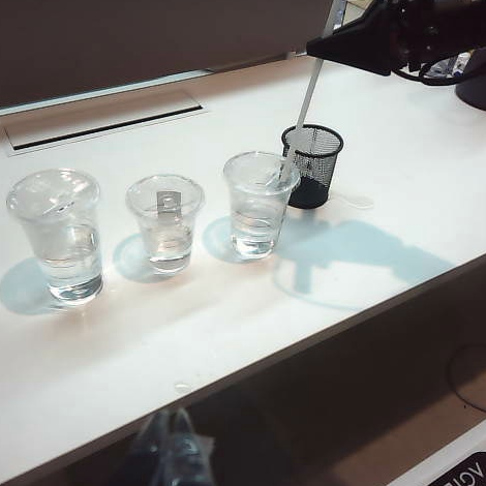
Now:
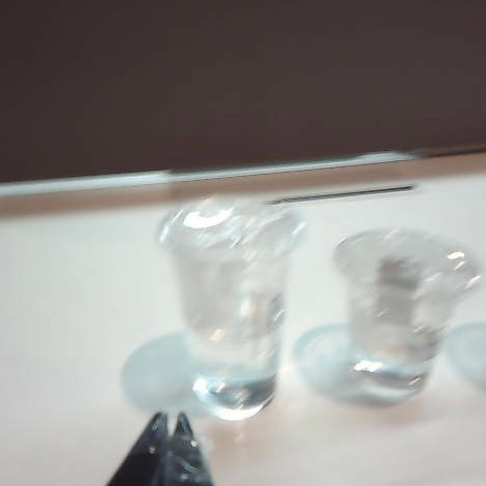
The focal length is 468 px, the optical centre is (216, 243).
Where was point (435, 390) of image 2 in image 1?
[195, 263]
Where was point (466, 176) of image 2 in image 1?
[241, 91]
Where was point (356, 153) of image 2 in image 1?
[158, 75]
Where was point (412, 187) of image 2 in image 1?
[201, 106]
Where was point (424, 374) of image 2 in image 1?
[188, 255]
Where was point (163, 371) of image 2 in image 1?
[28, 285]
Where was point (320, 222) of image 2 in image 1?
[130, 149]
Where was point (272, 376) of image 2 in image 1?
[98, 276]
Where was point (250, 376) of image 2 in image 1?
[84, 280]
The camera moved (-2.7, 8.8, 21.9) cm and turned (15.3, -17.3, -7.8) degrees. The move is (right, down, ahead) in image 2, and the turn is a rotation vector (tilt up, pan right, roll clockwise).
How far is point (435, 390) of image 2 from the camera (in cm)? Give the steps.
In image 1: (195, 263)
Lens distortion: small
Corrected for the turn = (195, 263) rotated by (-15.3, 17.3, 7.8) degrees = (330, 403)
Shift in x = 330 - 435 = -105 px
Pixels from centre = 330 - 216 = 114 px
Depth = (focal length * move right - pixels from centre * move ahead) / shift = (468 * (-2.7) - 114 * 21.9) / (-105) = (-1263.6 - 2496.6) / (-105) = -3760.2 / (-105) = 35.8 cm
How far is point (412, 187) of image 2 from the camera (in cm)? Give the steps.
In image 1: (201, 106)
Lens distortion: small
Corrected for the turn = (201, 106) rotated by (-15.3, 17.3, 7.8) degrees = (354, 241)
Shift in x = 354 - 412 = -58 px
Pixels from centre = 354 - 216 = 138 px
Depth = (focal length * move right - pixels from centre * move ahead) / shift = (468 * (-2.7) - 138 * 21.9) / (-58) = (-1263.6 - 3022.2) / (-58) = -4285.8 / (-58) = 73.9 cm
